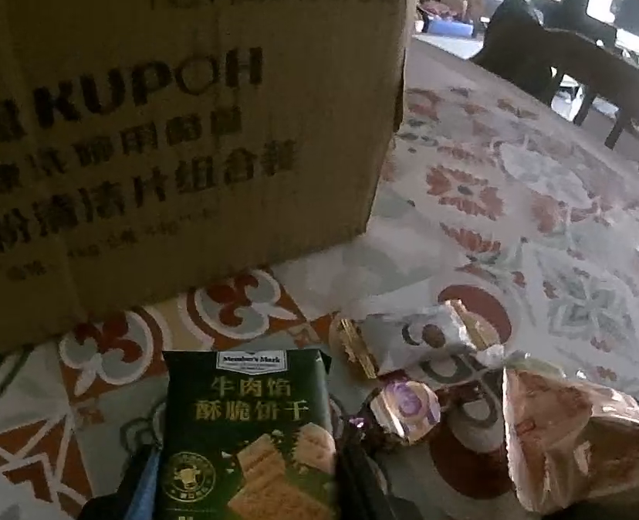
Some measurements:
Comparing the point at [604, 174] with the purple foil sweet at [402, 412], the object at greater depth is the point at [604, 174].
Weighing the point at [504, 496] against the tall cardboard box at [70, 122] for camera distance, the nearer is the tall cardboard box at [70, 122].
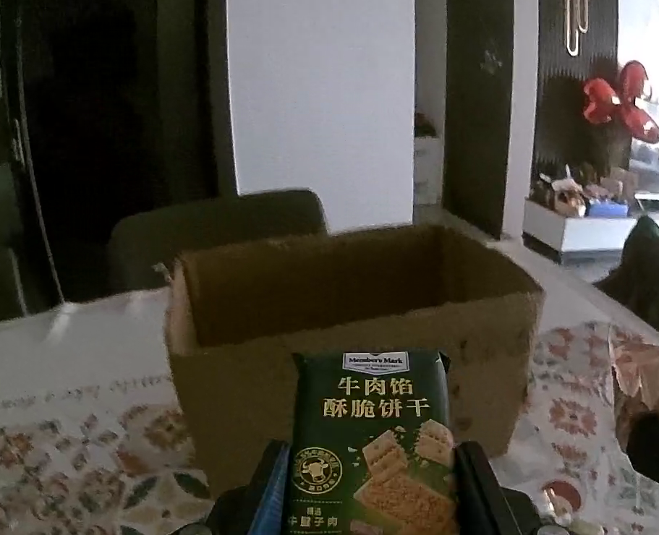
Comparing the point at [239, 64] with the red bow-shaped balloon at [625, 98], the object at greater depth is the red bow-shaped balloon at [625, 98].
Weighing the point at [183, 491] against the point at [279, 48] for camera distance, the nearer is the point at [183, 491].
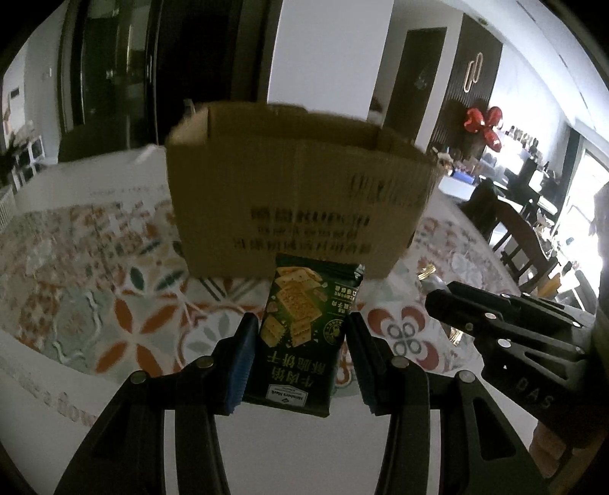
Comparing the open cardboard box at [304, 198] with the green cracker packet at [304, 335], the object at greater depth is the open cardboard box.
Weighing the point at [463, 231] against the patterned bench at [125, 323] for camera distance, the nearer is the patterned bench at [125, 323].
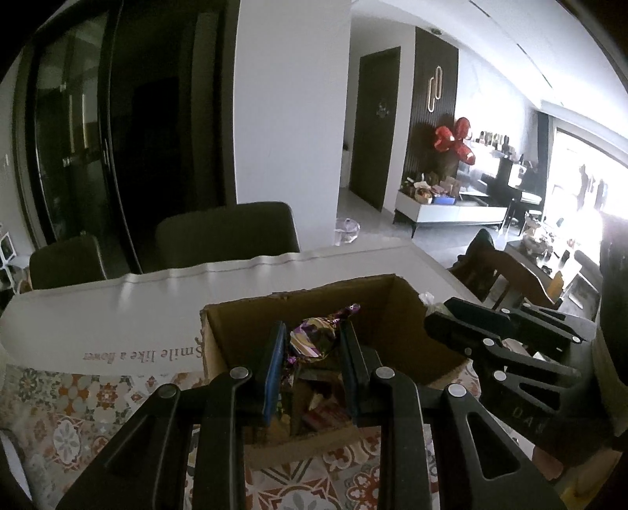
Comparing the point at [244, 216] with the purple foil candy at [314, 343], the object at greater depth is the point at [244, 216].
Weighing the open cardboard box at [408, 314] against the point at [360, 91] for camera distance, the nearer is the open cardboard box at [408, 314].
